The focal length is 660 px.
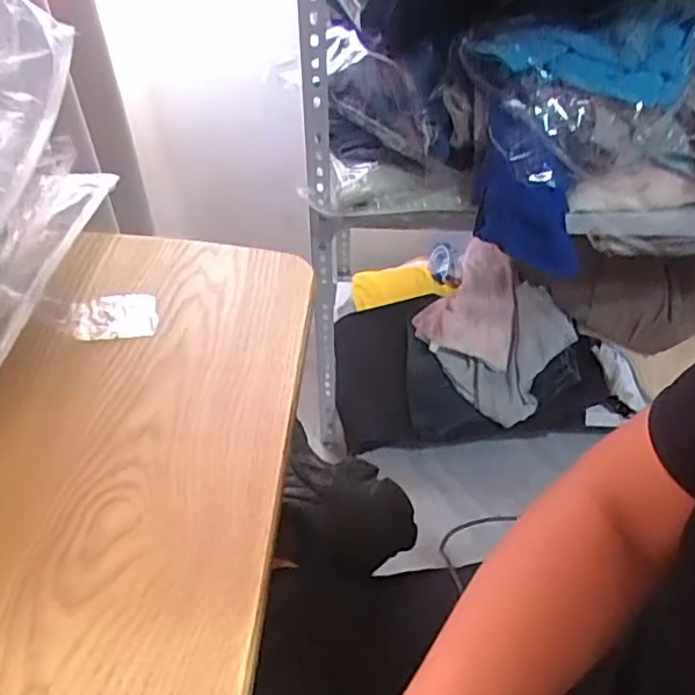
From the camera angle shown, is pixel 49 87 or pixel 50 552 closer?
pixel 50 552

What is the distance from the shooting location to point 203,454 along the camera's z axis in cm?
46.3

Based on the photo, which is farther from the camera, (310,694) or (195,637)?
(310,694)

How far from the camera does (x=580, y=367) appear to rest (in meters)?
1.23

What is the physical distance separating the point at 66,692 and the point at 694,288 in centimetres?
115.3

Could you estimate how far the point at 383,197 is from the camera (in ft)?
2.99

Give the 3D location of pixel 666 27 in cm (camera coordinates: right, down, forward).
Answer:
(42.2, -42.3, 85.3)

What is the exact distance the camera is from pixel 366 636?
24.16 inches

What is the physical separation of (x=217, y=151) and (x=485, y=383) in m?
0.65

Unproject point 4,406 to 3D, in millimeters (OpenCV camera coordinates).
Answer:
(-231, 40, 454)

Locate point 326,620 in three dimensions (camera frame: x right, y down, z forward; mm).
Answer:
(-19, 249, 605)

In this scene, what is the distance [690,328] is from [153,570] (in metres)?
1.07

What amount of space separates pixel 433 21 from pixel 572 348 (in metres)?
0.65

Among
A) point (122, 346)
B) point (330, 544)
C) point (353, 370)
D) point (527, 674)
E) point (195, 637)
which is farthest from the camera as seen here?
point (353, 370)

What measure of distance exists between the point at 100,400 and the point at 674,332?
1028 millimetres

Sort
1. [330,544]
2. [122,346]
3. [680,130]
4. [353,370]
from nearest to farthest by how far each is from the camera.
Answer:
[122,346], [330,544], [680,130], [353,370]

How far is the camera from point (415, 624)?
61.9cm

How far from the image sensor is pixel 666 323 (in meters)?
1.16

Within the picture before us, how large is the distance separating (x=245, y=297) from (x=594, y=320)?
0.83 metres

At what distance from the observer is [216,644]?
371 millimetres

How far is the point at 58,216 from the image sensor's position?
593mm

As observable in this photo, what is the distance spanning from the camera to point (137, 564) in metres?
0.41

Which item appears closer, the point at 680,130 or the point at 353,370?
the point at 680,130
